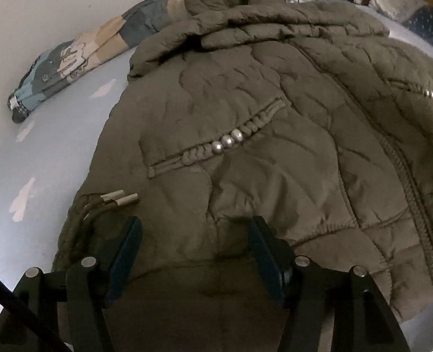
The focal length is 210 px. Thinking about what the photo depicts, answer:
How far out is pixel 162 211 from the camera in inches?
5.61

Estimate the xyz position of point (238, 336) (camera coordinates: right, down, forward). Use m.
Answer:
(0.014, 0.085, 0.086)

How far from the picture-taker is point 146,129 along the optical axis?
0.636ft

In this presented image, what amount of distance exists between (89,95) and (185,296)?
490mm

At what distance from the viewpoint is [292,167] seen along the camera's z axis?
134 millimetres

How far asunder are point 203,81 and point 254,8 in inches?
6.82

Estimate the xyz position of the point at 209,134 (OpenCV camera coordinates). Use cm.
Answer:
(-0.5, -3.4, 17.0)

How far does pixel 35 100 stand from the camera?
0.549 metres

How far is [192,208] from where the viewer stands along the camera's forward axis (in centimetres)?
14.0

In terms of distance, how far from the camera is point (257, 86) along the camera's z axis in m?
0.185

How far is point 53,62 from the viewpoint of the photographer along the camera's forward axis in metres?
0.534

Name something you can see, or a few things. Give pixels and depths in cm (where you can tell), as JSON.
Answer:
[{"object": "patchwork quilt", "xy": [75, 58], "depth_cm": 52.5}, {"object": "olive-brown quilted puffer jacket", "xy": [265, 149], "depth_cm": 14.9}, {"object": "white wall", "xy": [11, 7]}, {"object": "light blue bed sheet", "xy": [28, 149], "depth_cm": 36.5}]

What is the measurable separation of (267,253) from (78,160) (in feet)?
0.933

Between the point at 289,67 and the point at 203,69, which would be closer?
the point at 289,67

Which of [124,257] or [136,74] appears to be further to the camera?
[136,74]

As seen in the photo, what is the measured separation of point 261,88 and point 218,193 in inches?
4.33

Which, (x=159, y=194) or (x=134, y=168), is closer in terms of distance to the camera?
(x=159, y=194)

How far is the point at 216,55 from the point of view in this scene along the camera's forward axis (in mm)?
246
